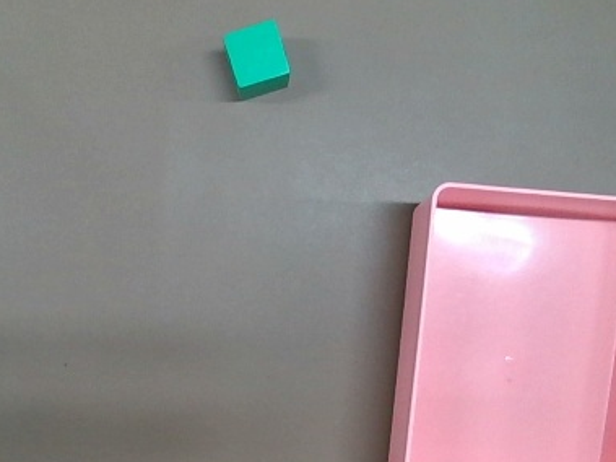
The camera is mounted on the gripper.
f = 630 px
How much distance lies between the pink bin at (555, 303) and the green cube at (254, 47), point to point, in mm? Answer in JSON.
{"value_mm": 385}
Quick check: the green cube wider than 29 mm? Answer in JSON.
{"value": true}
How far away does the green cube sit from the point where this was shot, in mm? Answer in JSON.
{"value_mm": 553}
